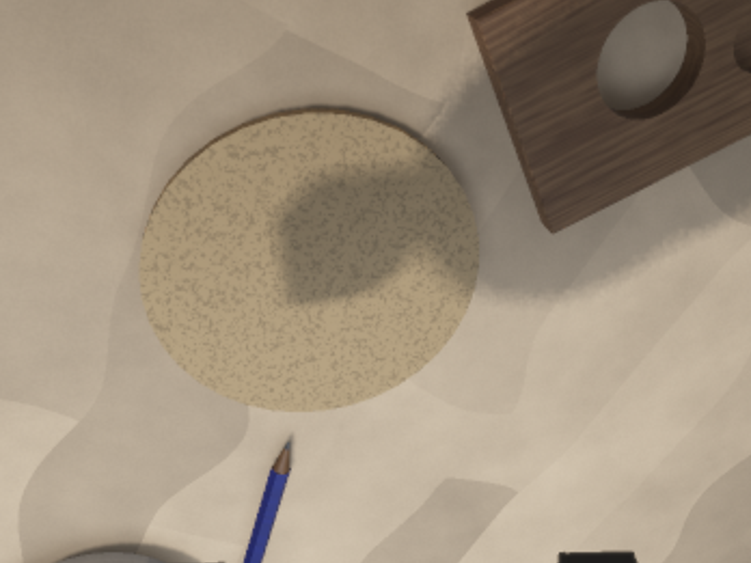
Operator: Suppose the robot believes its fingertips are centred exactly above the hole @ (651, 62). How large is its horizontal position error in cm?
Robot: 11.7 cm
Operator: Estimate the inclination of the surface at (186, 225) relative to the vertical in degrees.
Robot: 90°
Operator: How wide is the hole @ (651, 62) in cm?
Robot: 3.1 cm
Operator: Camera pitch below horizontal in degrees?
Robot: 58°
